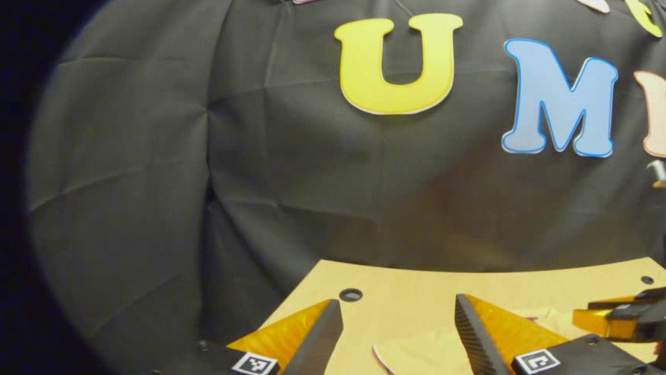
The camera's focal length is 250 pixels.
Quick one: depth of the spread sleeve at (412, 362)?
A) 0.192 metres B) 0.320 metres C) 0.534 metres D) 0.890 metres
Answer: B)
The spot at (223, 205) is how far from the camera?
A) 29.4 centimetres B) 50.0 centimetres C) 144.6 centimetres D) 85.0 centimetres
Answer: D)
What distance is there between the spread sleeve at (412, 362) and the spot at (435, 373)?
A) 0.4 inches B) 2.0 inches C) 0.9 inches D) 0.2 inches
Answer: B)
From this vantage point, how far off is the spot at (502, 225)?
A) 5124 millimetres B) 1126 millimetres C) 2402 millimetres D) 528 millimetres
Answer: D)
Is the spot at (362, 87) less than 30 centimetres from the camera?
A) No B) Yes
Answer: A)
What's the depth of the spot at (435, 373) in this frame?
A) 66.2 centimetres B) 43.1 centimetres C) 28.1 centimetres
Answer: C)
